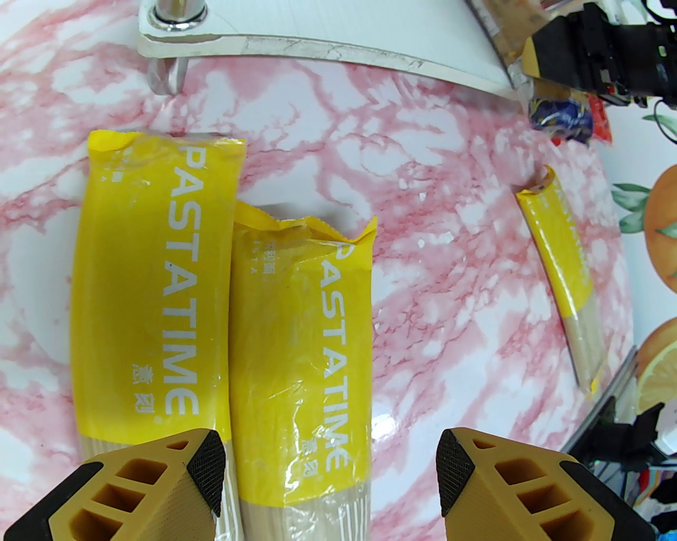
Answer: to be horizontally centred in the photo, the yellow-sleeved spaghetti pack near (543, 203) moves left.
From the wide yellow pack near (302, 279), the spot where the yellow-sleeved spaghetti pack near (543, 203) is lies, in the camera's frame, 0.233 metres right, 0.074 metres up and 0.135 metres forward.
